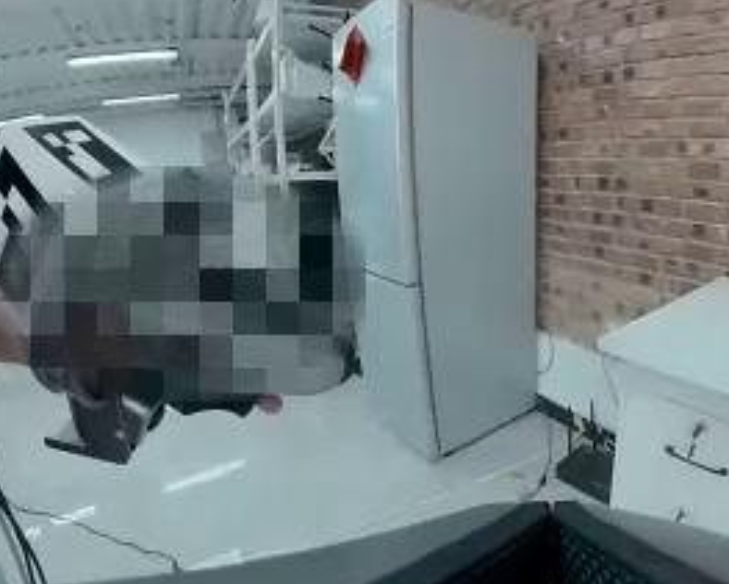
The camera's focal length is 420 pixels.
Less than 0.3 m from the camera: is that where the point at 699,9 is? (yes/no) no
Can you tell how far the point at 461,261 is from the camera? roughly 1.37 m
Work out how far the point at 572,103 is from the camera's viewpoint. roughly 1.26 m
